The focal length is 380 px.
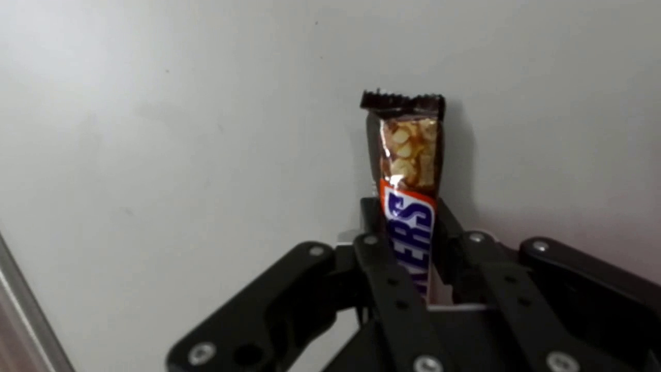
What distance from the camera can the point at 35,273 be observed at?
194 millimetres

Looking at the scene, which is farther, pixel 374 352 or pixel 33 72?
pixel 33 72

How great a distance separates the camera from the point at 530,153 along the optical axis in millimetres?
165

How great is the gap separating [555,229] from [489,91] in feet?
0.229

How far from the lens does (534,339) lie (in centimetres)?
7.5

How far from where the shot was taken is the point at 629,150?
6.37 inches

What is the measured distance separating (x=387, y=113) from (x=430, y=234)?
50 mm

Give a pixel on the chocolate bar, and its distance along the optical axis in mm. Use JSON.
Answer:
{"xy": [410, 155], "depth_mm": 144}

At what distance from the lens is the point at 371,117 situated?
0.502ft

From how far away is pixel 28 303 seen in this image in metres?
0.197

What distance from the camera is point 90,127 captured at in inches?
6.97

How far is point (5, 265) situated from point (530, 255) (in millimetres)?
243

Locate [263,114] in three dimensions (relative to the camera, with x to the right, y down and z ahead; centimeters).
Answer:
(-3.2, -3.0, 17.0)

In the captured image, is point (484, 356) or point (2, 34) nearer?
point (484, 356)

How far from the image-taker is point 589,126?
0.529ft

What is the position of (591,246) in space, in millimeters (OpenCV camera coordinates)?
(117, 29, 171)

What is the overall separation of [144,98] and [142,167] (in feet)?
0.105
